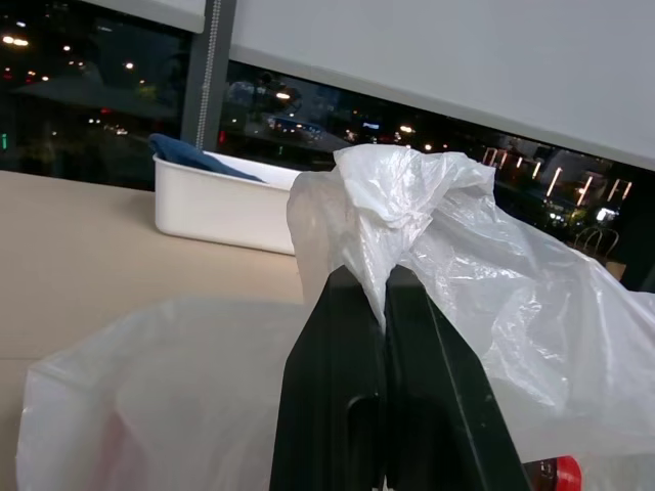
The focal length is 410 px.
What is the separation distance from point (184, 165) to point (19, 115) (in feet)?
2.139

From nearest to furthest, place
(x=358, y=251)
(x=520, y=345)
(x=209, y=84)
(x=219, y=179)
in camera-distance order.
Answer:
(x=358, y=251)
(x=520, y=345)
(x=219, y=179)
(x=209, y=84)

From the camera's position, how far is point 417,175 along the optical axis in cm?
10.0

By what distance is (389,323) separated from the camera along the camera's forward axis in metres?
0.067

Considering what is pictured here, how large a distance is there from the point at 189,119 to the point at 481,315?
0.831 meters

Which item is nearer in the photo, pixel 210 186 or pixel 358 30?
pixel 210 186

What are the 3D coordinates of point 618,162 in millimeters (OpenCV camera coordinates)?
(768, -224, 1060)

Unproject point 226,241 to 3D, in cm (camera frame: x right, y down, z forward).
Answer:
(-12.4, -0.6, 49.4)

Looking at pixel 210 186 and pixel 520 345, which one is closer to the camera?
pixel 520 345

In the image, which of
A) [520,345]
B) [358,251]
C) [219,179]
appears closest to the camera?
[358,251]

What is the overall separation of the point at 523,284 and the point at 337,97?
894mm

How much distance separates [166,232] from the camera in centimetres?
48.6

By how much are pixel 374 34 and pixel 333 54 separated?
97mm

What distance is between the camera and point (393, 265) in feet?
0.260

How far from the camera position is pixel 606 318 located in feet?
0.369

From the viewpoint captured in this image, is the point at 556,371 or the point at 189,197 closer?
the point at 556,371

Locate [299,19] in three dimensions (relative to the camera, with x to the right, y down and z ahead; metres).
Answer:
(-0.060, -0.470, 0.831)

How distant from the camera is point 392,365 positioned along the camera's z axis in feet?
0.205

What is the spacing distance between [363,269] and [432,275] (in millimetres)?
48

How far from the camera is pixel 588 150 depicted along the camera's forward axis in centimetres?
102.6

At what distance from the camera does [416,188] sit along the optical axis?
9.8cm

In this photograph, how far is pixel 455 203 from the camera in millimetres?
118
